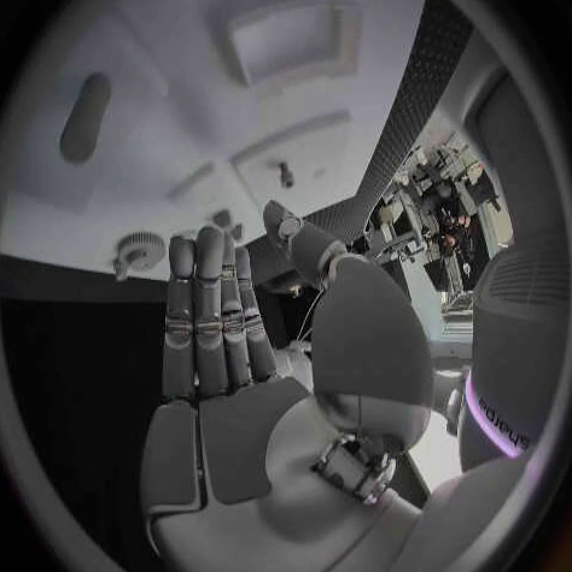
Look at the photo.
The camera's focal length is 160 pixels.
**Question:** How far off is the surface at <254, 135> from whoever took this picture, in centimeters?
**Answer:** 10.6

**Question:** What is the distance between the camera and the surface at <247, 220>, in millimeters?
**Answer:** 216

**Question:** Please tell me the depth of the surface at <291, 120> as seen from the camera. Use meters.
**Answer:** 0.102

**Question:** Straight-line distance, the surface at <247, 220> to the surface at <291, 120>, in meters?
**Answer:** 0.131

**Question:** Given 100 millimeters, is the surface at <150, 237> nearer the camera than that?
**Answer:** No

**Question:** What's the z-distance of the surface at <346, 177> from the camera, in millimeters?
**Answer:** 203

